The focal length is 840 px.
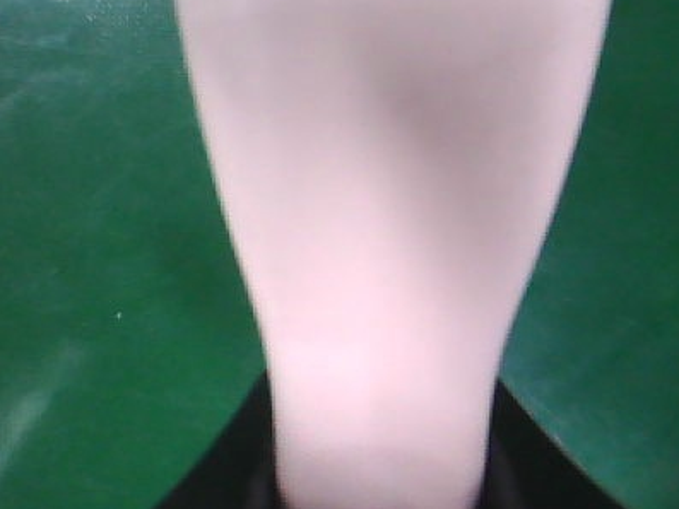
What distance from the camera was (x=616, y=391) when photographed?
0.684ft

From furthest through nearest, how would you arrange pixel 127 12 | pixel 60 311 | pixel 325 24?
1. pixel 60 311
2. pixel 127 12
3. pixel 325 24

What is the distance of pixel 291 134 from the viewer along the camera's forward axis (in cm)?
8.8

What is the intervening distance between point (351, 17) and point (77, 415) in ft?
0.531

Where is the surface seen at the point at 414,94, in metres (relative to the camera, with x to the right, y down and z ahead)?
(0.007, -0.016, 0.083)

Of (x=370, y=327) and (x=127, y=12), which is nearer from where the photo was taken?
(x=370, y=327)

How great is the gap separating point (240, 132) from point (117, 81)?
0.338 feet

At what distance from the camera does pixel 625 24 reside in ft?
0.571

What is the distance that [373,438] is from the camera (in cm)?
9.4

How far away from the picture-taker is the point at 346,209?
90 mm

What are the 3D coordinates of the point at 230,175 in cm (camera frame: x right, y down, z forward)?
(-1.2, -0.9, 9.2)

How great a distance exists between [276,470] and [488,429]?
0.080 ft

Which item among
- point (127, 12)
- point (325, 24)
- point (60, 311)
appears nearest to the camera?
point (325, 24)

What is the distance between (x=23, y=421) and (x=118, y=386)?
2.6cm

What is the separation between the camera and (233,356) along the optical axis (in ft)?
0.687

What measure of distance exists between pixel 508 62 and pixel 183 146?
11.5 cm

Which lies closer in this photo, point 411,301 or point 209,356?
point 411,301

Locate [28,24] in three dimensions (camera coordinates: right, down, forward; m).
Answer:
(-0.064, -0.048, 0.176)

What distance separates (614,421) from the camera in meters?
0.212

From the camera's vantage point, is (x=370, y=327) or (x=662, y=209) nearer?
(x=370, y=327)

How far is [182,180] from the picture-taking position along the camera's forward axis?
0.631ft

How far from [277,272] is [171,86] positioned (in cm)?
10.2

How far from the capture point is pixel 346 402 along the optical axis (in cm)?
9.4
